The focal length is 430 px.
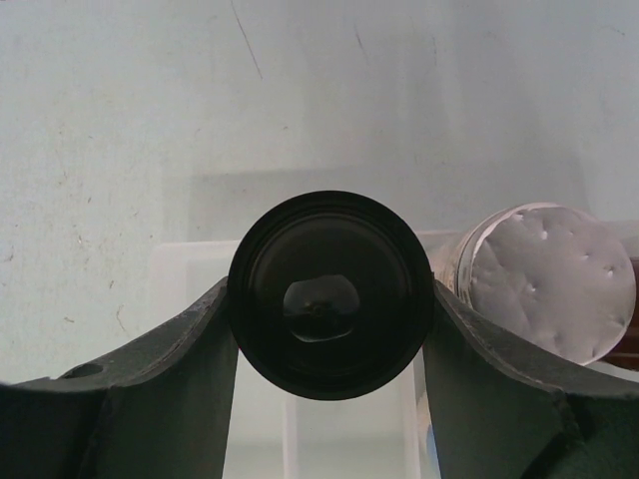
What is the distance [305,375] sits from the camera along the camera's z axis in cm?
12.5

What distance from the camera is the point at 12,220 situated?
313 millimetres

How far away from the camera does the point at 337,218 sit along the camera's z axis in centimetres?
12.6

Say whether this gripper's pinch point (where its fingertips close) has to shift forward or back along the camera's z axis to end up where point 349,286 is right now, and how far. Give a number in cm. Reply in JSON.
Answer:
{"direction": "back", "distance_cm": 2.7}

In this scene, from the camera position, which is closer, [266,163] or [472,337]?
[472,337]

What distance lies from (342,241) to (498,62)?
0.26m

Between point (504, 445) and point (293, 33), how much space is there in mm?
317

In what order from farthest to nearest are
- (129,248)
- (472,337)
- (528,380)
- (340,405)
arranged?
(129,248) > (340,405) > (472,337) > (528,380)

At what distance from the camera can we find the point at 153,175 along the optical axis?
0.31 meters

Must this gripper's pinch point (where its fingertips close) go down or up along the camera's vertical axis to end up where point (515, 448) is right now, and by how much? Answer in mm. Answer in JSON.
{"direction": "down", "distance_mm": 18}

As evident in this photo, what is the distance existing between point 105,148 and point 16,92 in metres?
0.08

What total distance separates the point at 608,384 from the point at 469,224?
246 millimetres

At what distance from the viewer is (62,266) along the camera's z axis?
1.007 ft

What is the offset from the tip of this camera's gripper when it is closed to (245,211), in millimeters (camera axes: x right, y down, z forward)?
(-57, -37, 157)

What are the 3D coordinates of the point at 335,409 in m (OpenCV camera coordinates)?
(0.011, 0.113, 0.285)

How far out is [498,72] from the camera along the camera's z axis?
312mm

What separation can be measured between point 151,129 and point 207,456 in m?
0.27

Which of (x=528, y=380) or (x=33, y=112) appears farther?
(x=33, y=112)

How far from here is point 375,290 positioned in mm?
123

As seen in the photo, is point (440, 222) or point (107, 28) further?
point (107, 28)

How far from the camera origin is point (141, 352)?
85 mm

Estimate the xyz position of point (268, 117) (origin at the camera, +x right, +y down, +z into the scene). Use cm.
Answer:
(-3.7, -8.9, 31.5)

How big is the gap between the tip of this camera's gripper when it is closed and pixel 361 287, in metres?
0.03

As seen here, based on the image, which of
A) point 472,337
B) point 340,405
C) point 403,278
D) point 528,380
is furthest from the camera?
point 340,405

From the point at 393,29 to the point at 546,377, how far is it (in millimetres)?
310

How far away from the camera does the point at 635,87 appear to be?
306mm

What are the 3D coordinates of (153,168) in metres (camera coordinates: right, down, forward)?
(-0.119, -0.051, 0.313)
